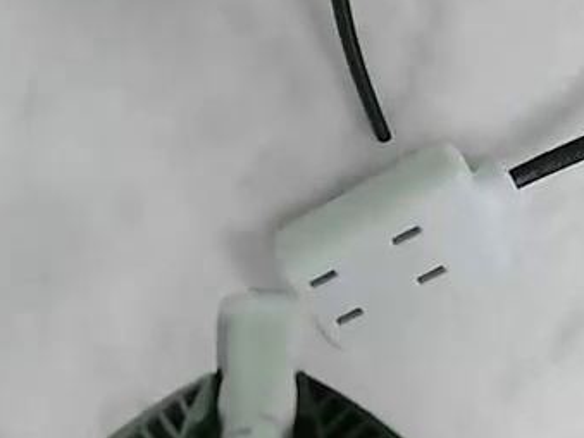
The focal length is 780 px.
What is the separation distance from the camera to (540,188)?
191 millimetres

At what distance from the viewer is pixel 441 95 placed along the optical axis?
0.18 metres

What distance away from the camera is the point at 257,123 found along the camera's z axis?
18.8cm

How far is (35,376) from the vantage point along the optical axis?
0.22 meters

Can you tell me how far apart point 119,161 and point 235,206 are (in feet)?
0.10

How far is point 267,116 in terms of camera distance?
18.7cm

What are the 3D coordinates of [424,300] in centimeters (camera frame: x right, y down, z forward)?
(3.2, 2.0, 18.7)

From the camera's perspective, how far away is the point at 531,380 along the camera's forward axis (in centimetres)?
21.4

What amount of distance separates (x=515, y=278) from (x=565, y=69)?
54mm

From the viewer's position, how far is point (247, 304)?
0.423 ft

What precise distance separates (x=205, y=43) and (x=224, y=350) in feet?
0.28

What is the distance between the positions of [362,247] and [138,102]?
0.209 ft

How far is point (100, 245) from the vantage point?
20.5 centimetres

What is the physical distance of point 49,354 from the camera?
0.22 meters

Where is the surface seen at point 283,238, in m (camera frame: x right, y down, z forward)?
(-0.002, 0.005, 0.194)

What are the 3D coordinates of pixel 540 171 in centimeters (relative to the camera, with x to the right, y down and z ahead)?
(5.7, -1.1, 18.2)

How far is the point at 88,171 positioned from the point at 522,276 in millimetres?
114

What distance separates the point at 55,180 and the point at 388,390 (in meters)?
0.11
